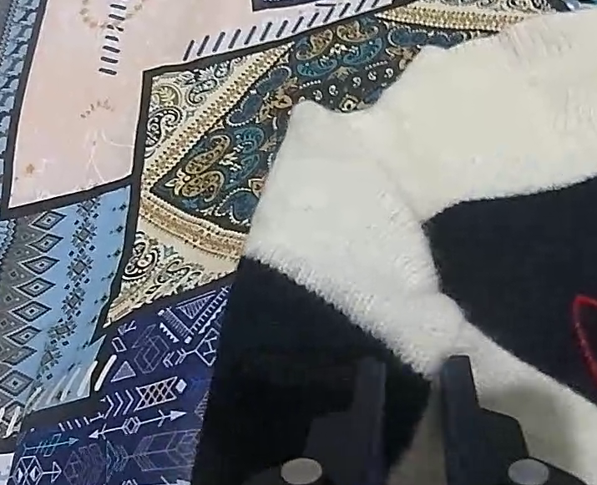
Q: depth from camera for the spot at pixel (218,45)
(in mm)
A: 304 millimeters.
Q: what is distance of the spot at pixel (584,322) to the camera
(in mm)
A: 114 millimeters.
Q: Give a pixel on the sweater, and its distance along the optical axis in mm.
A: (584,143), 161 millimeters
